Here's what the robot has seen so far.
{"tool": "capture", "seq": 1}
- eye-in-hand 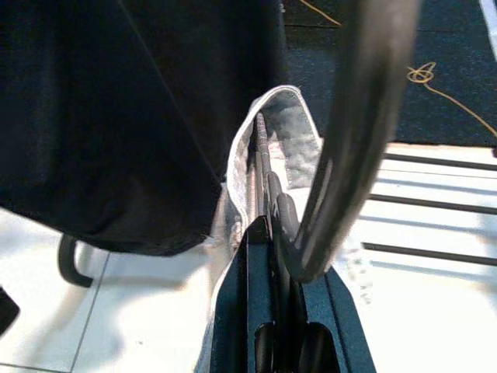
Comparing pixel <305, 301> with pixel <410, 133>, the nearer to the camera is pixel <305, 301>.
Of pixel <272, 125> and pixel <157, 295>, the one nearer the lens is pixel <272, 125>.
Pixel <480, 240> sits 73.2 cm from the camera.
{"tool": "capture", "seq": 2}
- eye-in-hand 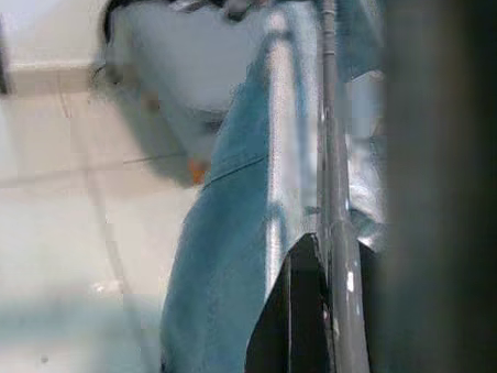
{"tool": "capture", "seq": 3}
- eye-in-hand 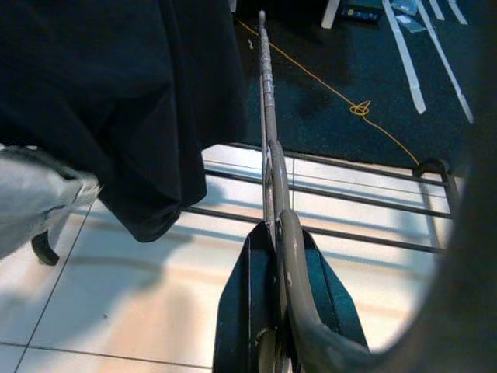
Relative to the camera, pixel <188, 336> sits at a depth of 70.7 cm.
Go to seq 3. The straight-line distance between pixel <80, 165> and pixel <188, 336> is 54.9 cm.
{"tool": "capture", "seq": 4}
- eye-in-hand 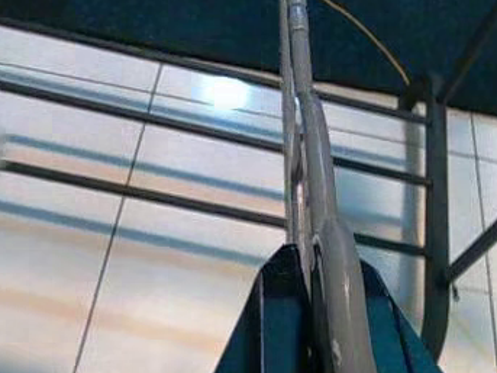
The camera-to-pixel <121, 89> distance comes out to 94.9 cm.
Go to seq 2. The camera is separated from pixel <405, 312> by 7.1 cm.
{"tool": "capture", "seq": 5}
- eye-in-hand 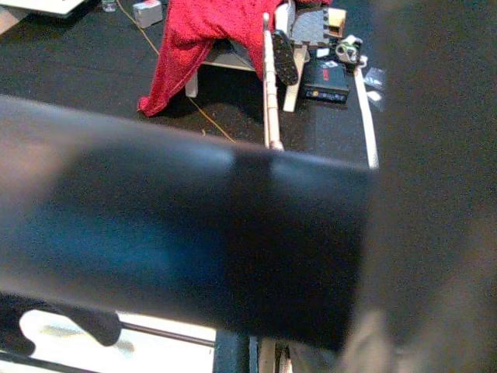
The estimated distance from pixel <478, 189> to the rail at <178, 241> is 6.3 cm.
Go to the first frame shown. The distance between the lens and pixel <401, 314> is 66.3 cm.
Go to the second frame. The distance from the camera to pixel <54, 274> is 94.2 cm.
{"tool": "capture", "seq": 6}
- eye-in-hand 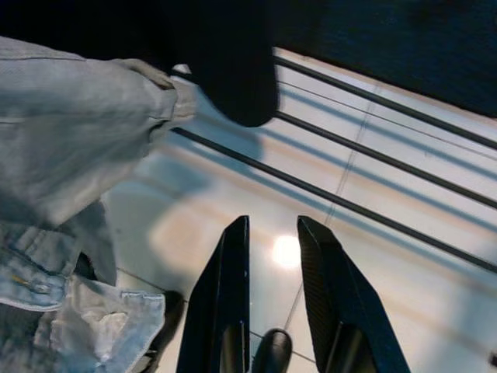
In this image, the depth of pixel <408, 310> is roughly 61.9 cm.
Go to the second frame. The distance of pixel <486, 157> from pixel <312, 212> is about 6.1 cm.
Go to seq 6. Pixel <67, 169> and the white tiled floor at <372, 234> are 59.8 cm apart.
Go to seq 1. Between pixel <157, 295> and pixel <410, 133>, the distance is 78.1 cm.
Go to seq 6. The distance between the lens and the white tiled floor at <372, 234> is 65.5 cm.
